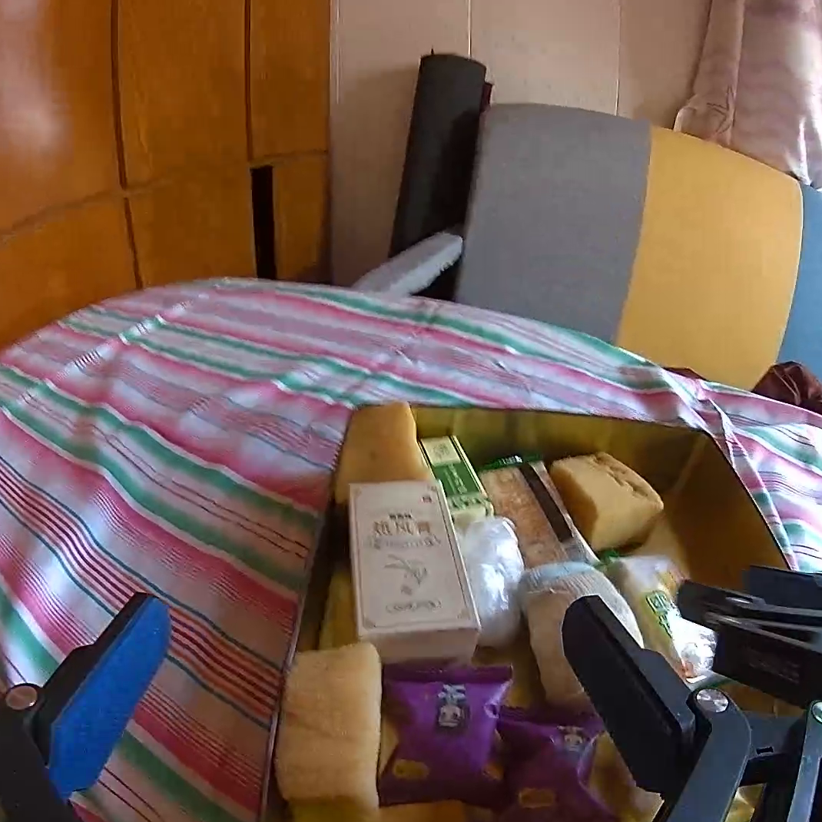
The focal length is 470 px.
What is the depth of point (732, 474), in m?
0.254
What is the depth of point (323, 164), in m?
1.188
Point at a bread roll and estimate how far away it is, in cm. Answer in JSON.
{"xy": [331, 734], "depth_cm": 14.2}
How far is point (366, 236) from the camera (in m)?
1.336
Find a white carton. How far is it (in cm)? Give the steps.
Position in the image: (412, 573)
Endpoints: (352, 580), (463, 562)
Span in the image = sqrt((463 - 352)^2 + (580 - 562)^2) = 112 px
True span ≈ 5.1 cm
Distance from the camera = focal length * true span / span in the image = 470 * 5.1 / 112 = 21.4 cm
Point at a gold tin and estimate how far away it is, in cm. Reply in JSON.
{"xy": [746, 504], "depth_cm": 23.5}
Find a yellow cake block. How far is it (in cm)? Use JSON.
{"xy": [604, 488], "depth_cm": 27.0}
